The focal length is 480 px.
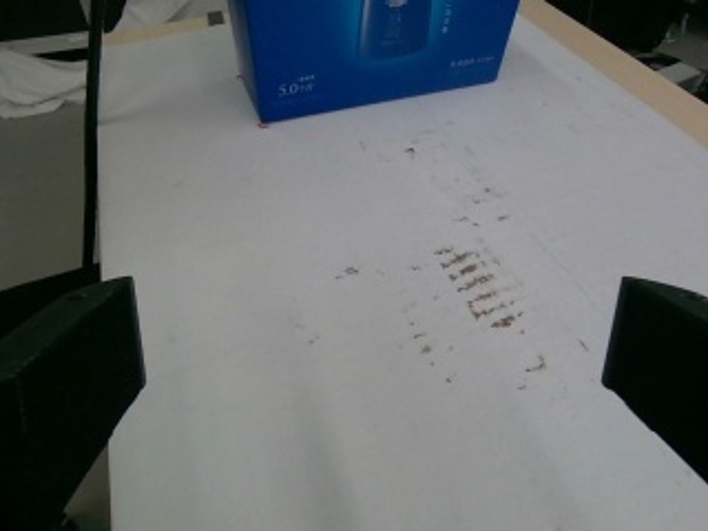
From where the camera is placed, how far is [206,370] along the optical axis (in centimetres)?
27.9

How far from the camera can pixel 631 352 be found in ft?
0.30

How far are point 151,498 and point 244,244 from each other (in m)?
0.17

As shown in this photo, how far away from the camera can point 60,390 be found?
0.213 feet

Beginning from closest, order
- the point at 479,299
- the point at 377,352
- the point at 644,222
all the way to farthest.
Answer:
the point at 377,352
the point at 479,299
the point at 644,222

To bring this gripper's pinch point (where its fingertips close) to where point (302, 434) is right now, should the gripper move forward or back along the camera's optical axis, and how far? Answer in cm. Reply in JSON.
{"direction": "forward", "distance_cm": 14.3}

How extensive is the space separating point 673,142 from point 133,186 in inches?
18.26

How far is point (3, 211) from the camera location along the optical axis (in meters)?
1.26

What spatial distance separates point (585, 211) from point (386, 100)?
208 mm

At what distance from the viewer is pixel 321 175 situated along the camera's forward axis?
1.291 ft

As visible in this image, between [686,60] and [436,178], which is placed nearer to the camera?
[436,178]

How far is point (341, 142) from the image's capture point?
423 millimetres

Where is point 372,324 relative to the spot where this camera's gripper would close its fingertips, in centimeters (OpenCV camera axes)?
(0.8, 3.0, 19.0)

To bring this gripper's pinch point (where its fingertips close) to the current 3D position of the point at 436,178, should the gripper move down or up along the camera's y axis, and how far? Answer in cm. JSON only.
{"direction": "up", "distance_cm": 7.7}

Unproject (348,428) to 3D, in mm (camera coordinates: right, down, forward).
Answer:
(-3, 88, 259)

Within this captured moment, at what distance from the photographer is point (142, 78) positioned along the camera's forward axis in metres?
0.49

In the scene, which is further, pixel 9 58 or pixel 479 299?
pixel 9 58

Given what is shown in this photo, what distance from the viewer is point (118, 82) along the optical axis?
484mm

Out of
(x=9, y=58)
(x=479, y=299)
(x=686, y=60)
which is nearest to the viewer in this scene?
(x=479, y=299)

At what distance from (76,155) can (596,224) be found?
150.1 cm

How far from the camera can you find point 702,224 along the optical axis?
36.7 centimetres

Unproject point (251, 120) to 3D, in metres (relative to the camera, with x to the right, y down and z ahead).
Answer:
(-0.096, -0.135, 0.443)

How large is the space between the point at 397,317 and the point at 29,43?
6.189ft

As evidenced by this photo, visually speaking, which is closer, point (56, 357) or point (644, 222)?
point (56, 357)

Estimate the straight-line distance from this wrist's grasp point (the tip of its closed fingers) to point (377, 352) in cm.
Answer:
18.3

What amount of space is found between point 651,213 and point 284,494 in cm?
33.0

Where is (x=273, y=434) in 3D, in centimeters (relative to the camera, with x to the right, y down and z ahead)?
(-4.4, 9.1, 25.5)
